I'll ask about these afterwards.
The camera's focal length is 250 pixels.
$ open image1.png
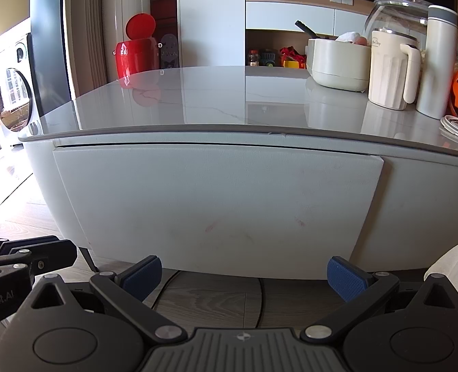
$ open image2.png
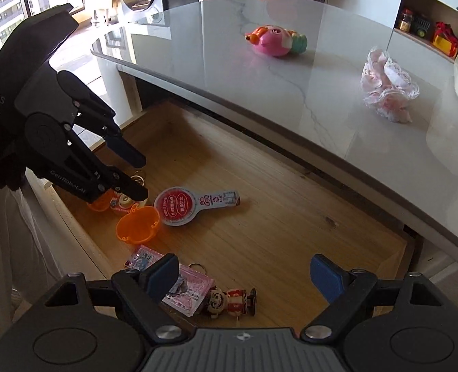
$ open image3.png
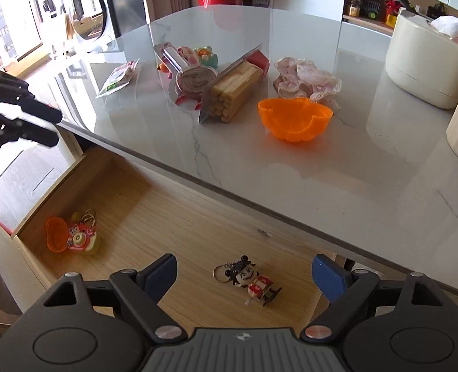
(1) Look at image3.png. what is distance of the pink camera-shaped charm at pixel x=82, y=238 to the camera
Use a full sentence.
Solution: Seen from the camera, the pink camera-shaped charm at pixel x=82, y=238 lies at a depth of 351 mm.
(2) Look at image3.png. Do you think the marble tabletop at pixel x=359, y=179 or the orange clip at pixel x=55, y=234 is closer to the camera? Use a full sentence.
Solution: From the camera's viewpoint, the closer of the marble tabletop at pixel x=359, y=179 and the orange clip at pixel x=55, y=234 is the marble tabletop.
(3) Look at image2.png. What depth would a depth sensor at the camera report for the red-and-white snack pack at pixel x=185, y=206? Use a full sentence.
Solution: The red-and-white snack pack at pixel x=185, y=206 has a depth from the camera of 349 mm.
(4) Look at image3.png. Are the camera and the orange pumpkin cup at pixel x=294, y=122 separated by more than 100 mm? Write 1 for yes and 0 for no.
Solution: 1
